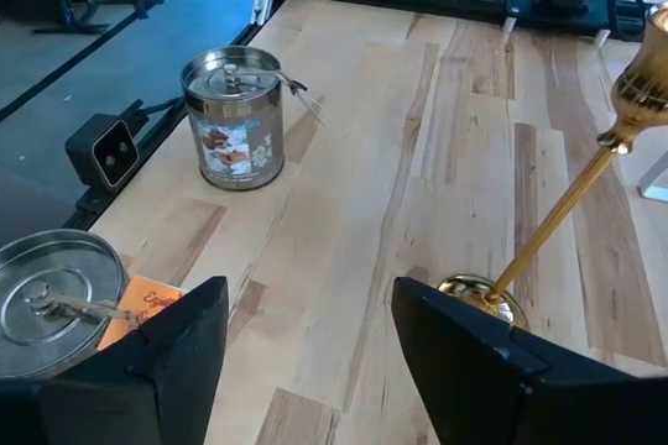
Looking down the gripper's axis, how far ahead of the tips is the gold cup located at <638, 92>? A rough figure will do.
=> I'd say 4 cm.
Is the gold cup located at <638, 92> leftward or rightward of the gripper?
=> Looks like right.
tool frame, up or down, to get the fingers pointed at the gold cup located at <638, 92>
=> Go up.
